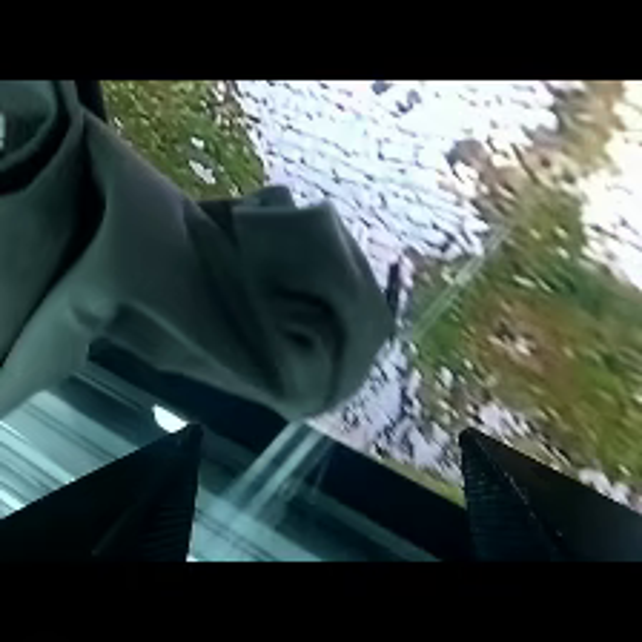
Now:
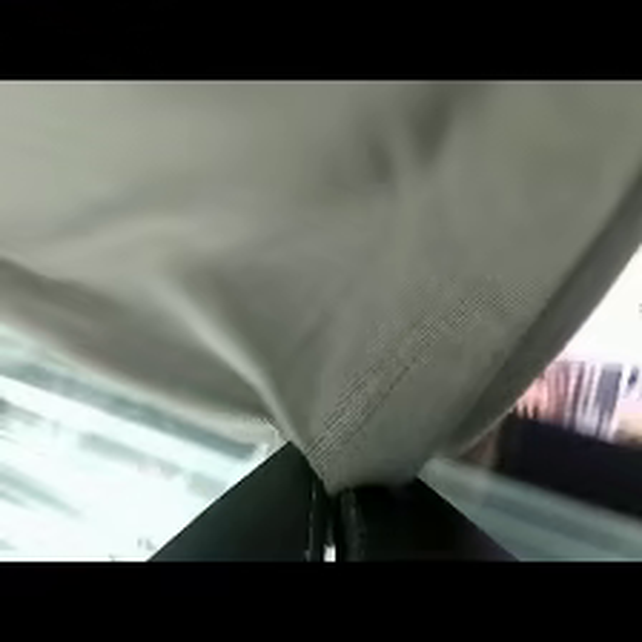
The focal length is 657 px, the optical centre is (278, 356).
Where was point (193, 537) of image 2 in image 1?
on the gripper
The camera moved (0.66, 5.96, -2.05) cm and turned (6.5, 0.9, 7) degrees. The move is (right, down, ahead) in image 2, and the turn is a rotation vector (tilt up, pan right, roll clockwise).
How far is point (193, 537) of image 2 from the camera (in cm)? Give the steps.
Same point in image 1: it moves with the camera, so can't triangulate
Depth by eye ≈ 10.9 cm
